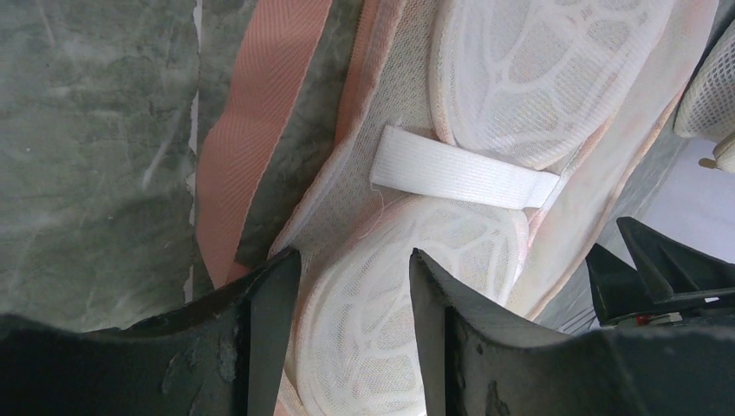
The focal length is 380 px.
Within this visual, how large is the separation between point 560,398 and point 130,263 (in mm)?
118

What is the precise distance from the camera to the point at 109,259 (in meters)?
0.109

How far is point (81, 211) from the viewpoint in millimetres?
99

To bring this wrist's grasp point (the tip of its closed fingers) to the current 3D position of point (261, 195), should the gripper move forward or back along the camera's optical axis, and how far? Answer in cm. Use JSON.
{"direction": "back", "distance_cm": 1.9}

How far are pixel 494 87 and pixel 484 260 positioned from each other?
99 mm

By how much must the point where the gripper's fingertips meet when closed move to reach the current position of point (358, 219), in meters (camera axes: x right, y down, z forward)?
(0.003, -0.014, 0.003)

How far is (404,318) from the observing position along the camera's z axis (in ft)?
0.600

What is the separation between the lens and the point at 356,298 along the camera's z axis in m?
0.163

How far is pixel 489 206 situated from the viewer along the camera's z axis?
196 mm

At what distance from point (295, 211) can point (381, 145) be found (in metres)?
0.041

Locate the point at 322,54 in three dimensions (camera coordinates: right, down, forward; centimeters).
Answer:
(-1.4, -5.0, 11.9)

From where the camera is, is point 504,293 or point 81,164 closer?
point 81,164

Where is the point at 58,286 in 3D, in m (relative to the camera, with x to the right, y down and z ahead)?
(-0.087, 0.021, 0.104)

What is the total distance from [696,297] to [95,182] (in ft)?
1.294

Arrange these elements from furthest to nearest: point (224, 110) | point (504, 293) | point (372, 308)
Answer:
point (504, 293) → point (372, 308) → point (224, 110)

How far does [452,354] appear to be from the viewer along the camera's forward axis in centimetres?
7.6

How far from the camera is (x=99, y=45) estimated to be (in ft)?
0.280

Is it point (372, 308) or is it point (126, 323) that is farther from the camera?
point (372, 308)

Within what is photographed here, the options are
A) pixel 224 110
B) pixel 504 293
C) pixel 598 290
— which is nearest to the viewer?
pixel 224 110

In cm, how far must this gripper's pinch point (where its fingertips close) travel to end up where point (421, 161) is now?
4.7

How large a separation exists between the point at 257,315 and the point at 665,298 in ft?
1.100

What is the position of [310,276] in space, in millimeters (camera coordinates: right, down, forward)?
(-23, 27, 153)

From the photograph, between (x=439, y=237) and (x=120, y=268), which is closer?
(x=120, y=268)

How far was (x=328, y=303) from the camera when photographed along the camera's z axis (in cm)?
15.6

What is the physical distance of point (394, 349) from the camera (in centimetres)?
18.6

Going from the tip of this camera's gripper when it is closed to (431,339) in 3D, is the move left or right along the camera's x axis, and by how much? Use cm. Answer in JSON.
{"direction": "right", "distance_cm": 2.3}

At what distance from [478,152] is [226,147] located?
11.2cm
